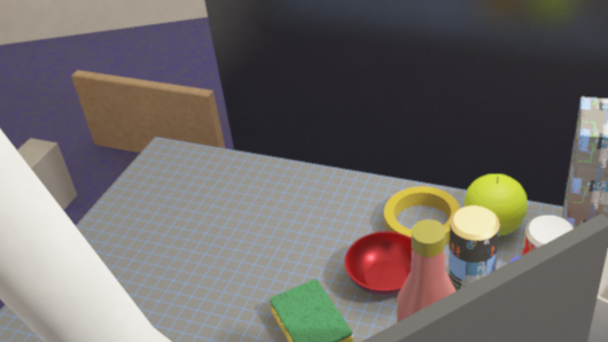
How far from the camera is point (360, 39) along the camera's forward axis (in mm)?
1227

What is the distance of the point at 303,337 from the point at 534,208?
1.229 ft

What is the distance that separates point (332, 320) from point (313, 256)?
0.433ft

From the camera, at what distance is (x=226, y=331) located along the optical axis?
2.903ft

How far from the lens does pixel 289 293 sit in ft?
2.91

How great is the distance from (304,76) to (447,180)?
12.60 inches

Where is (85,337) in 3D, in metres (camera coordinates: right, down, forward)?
(-0.154, 0.118, 0.546)

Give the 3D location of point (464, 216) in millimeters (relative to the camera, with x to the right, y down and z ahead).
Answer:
(174, 49, 800)

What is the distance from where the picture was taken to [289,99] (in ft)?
4.48

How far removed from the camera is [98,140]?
8.354ft

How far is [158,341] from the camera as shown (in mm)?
625

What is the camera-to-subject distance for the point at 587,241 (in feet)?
1.10

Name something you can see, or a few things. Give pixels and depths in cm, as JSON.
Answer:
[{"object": "sponge", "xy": [311, 323], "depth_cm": 84.9}]

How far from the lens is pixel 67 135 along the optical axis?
8.621 ft
